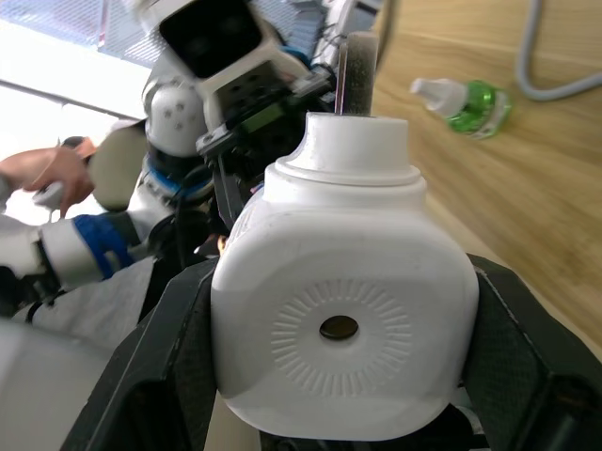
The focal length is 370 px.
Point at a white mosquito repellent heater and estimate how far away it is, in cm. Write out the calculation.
Pixel: (342, 318)
Opposite edges: (216, 268), (476, 287)
Size in pixels = √((476 − 216)² + (287 − 268)²) = 261 px
True size ≈ 5.3 cm
Distance = focal length × true size ÷ size in pixels = 370 × 5.3 ÷ 261 = 7.5 cm
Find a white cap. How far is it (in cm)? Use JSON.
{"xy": [440, 95], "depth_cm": 29.7}
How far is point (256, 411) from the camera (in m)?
0.085
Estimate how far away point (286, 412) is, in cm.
8.5
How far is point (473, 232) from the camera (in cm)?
32.1
